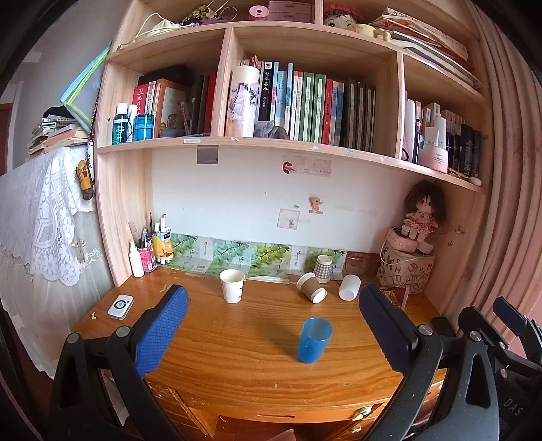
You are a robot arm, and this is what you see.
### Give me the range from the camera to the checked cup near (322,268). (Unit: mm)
710 millimetres from the camera.

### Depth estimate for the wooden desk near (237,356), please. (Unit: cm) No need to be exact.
The depth is 40 centimetres.

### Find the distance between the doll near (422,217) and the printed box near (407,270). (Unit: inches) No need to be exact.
They're about 8 inches apart.

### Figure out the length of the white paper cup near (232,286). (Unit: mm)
I'd guess 106 millimetres.

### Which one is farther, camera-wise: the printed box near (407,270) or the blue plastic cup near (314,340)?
Farther: the printed box

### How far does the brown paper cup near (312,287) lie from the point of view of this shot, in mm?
The depth is 615 millimetres.

